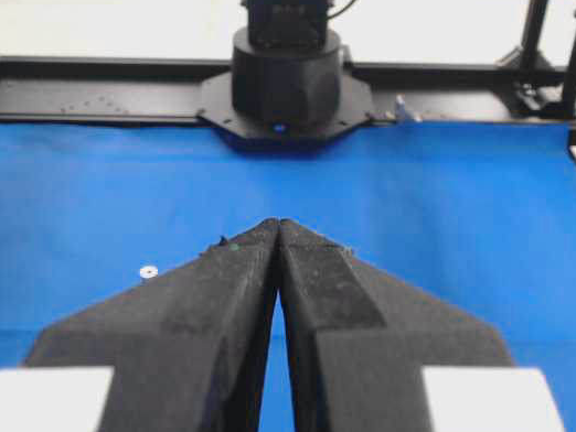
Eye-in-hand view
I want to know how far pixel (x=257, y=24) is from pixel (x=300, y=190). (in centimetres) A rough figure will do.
approximately 17 cm
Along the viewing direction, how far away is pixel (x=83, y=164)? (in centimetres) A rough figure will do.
approximately 64 cm
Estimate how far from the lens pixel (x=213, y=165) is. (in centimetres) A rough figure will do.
approximately 65 cm
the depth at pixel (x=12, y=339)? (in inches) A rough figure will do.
approximately 18 in
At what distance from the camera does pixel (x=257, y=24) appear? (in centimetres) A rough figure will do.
approximately 66 cm
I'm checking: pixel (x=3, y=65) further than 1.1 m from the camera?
no
